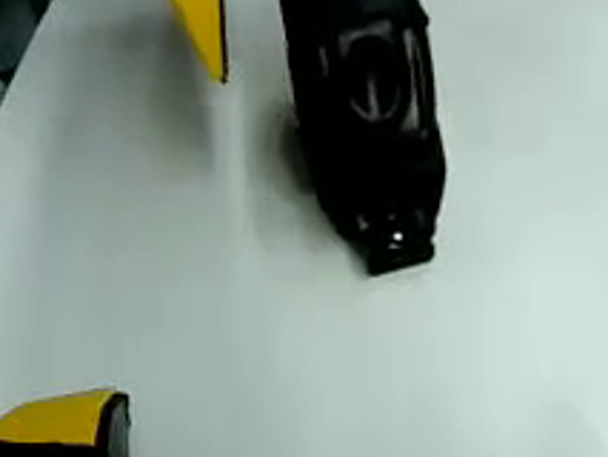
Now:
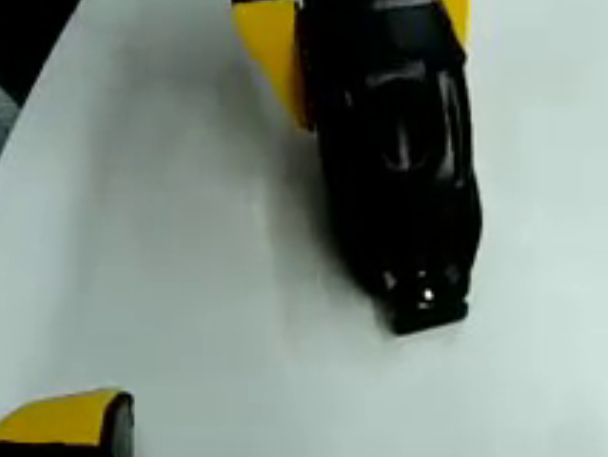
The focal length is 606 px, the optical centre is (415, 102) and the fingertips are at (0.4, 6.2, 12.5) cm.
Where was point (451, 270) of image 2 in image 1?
[419, 214]
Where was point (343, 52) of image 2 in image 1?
[316, 16]
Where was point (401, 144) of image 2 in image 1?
[370, 95]
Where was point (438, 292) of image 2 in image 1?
[407, 234]
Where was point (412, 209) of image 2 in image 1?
[382, 155]
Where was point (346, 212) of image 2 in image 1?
[322, 161]
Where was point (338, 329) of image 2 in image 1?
[316, 292]
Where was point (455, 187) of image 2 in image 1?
[420, 136]
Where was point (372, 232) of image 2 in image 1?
[346, 177]
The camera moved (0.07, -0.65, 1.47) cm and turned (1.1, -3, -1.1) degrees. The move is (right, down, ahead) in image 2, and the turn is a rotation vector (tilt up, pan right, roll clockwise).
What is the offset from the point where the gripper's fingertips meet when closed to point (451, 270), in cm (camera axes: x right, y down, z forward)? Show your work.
Match in image 1: (419, 214)
Lens distortion: too large to triangulate
Estimated depth ≈ 17.9 cm
Right of the camera = (x - centre x) * depth / focal length = (451 - 415) * 17.9 / 606 = 1.1 cm
Down from the camera = (y - centre y) * depth / focal length = (270 - 102) * 17.9 / 606 = 5.0 cm
From the fingertips = (right, down, depth) - fingertips = (1.1, 5.0, 17.9) - (0.4, 6.2, 12.5) = (0.7, -1.2, 5.4) cm
Between the fingers? no
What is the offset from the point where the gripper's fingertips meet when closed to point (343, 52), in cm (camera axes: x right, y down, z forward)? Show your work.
Match in image 1: (316, 16)
Lens distortion: too large to triangulate
Estimated depth ≈ 16.6 cm
Right of the camera = (x - centre x) * depth / focal length = (343 - 415) * 16.6 / 606 = -2.0 cm
Down from the camera = (y - centre y) * depth / focal length = (52 - 102) * 16.6 / 606 = -1.4 cm
From the fingertips = (right, down, depth) - fingertips = (-2.0, -1.4, 16.6) - (0.4, 6.2, 12.5) = (-2.4, -7.6, 4.1) cm
Between the fingers? no
